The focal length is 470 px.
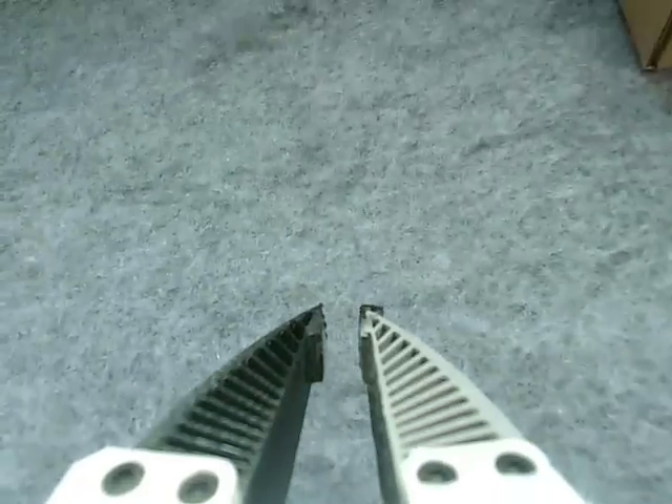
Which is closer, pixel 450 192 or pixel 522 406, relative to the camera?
pixel 522 406

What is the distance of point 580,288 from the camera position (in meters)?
0.152

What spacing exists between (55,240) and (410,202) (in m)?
0.156

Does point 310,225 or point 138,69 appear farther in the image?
point 138,69

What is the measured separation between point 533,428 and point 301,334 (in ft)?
0.248

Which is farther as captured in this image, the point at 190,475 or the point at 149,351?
the point at 149,351

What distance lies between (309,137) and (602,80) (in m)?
0.114

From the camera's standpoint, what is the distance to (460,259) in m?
0.164

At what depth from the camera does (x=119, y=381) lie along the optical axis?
0.177m

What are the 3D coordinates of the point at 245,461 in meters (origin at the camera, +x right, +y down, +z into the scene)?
(-0.016, 0.036, 0.082)

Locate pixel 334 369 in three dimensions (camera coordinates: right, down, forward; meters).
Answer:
(0.000, 0.039, 0.160)

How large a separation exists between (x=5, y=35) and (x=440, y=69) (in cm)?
26.3

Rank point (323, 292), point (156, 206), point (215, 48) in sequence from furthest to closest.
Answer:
point (215, 48) > point (156, 206) > point (323, 292)

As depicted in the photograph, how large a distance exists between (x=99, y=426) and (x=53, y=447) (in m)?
0.020

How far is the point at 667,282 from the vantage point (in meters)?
0.147

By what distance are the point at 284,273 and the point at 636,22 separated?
0.522 ft

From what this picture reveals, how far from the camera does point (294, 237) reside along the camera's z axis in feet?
0.599

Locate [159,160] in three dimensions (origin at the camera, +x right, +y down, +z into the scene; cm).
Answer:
(-8.0, -4.1, 21.4)

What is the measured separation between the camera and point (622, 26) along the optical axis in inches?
7.31

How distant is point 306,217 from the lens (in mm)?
185

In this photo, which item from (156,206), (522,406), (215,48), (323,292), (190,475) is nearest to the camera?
(190,475)

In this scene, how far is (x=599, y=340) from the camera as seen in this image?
0.475ft

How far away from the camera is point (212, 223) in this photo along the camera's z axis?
194mm
